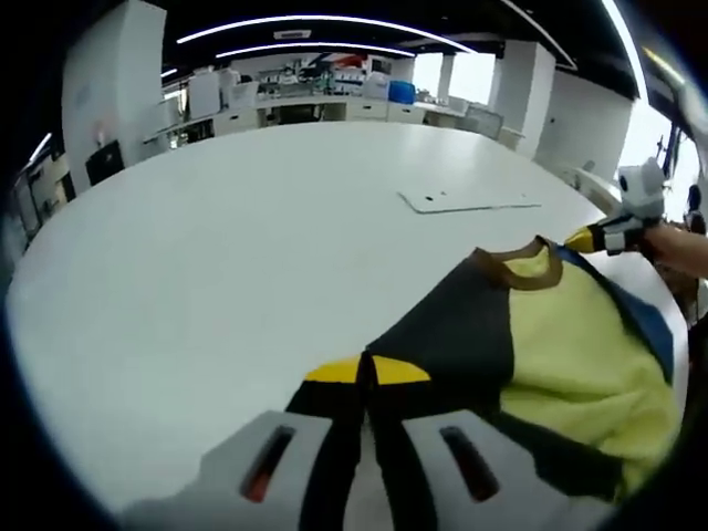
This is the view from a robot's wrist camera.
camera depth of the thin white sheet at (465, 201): 12 inches
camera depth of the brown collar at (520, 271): 7 inches
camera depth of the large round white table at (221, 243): 8 inches
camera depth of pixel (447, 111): 91 inches
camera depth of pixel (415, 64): 190 inches
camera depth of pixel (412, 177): 14 inches
